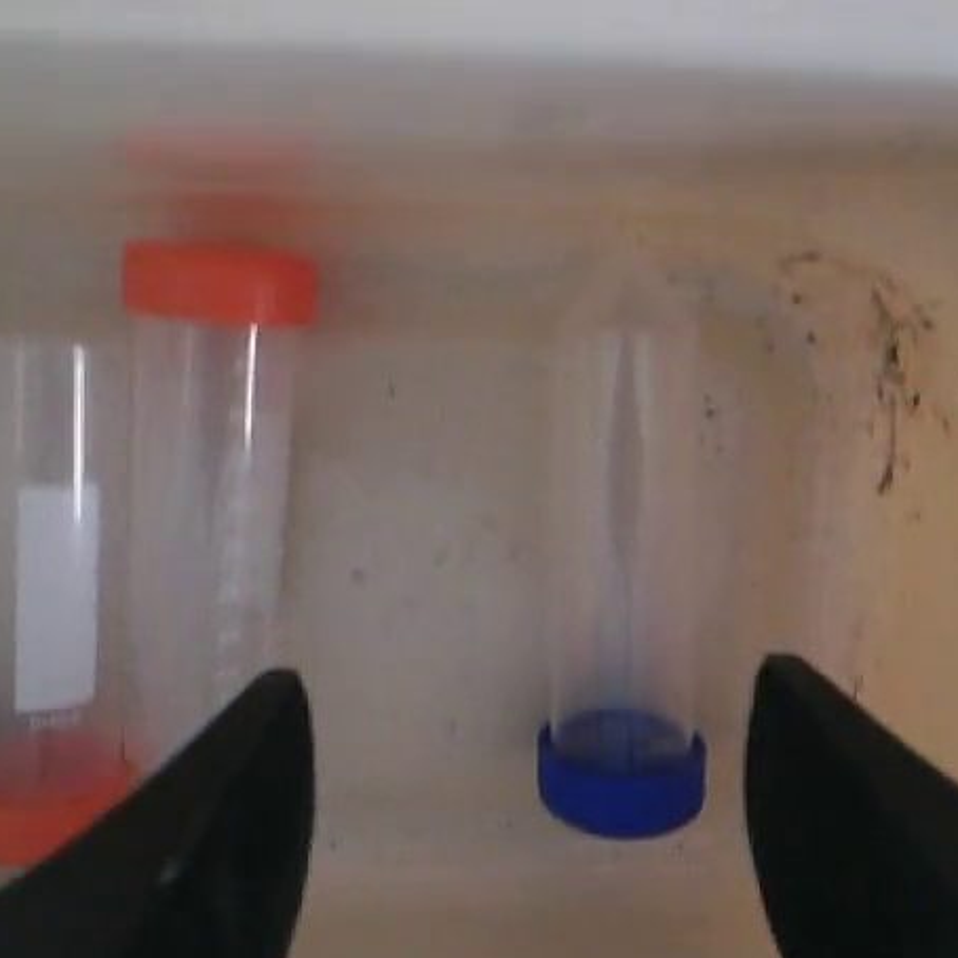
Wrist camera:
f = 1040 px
the orange cap at pixel [182, 279] alignment move from the gripper's centerline: left 6.2 cm, up 3.6 cm
the orange cap at pixel [182, 279] ahead of fingertips along the approach axis: 9.1 cm
